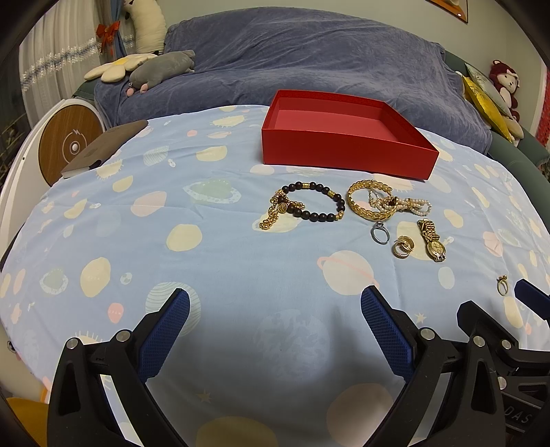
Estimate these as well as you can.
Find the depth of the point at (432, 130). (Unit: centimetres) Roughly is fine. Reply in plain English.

The camera sees the point at (432, 130) at a depth of 71 cm.

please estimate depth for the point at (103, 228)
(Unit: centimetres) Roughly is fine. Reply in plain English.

The point at (103, 228) sits 19 cm from the camera.

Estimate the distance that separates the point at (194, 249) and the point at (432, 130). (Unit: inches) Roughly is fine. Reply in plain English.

The direct distance between the point at (194, 249) and the point at (432, 130) works out to 42 in.

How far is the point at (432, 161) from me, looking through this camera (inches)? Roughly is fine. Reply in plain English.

Relative to the camera, the point at (432, 161) sits at a depth of 9 in.

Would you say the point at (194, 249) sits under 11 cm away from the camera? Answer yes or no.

No

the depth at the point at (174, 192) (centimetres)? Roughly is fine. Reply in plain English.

The point at (174, 192) appears at a camera distance of 23 cm.

